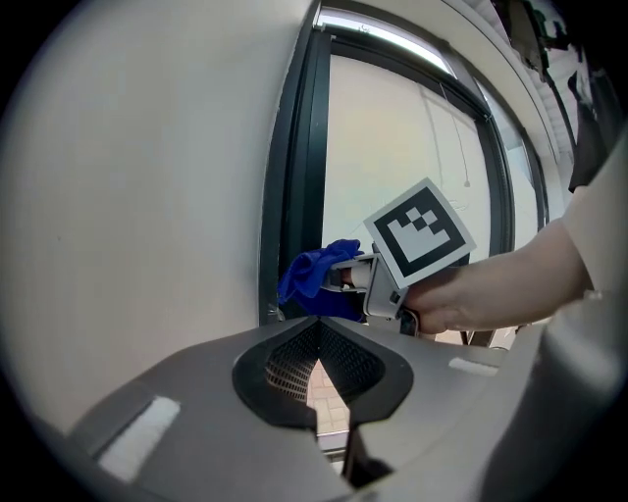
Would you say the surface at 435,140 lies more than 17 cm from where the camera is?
yep
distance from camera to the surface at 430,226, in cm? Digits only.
9.2
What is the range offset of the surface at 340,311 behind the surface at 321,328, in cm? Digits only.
9.1
